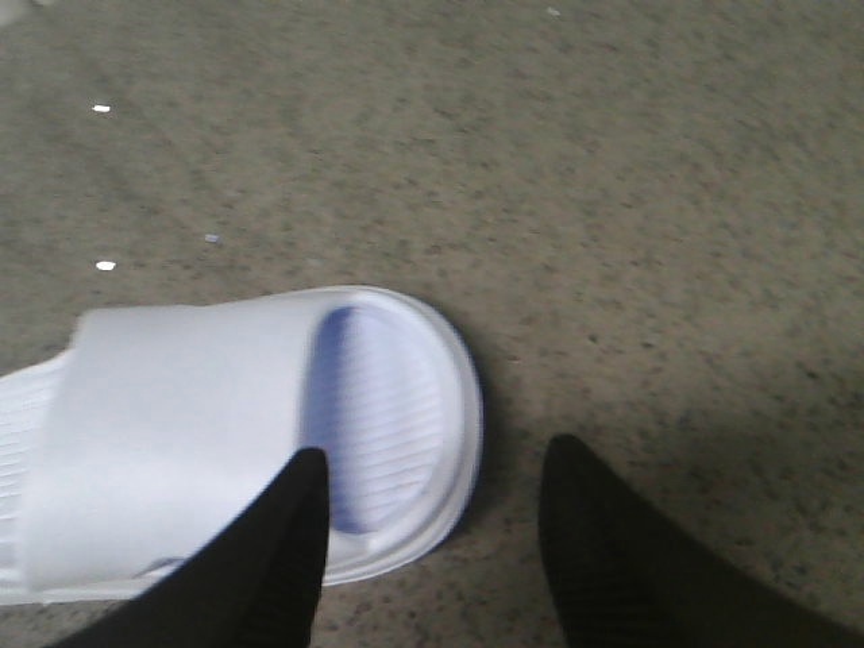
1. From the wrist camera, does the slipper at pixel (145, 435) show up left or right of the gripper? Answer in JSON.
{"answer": "left"}
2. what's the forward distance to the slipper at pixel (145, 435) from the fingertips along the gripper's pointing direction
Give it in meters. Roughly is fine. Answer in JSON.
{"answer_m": 0.07}
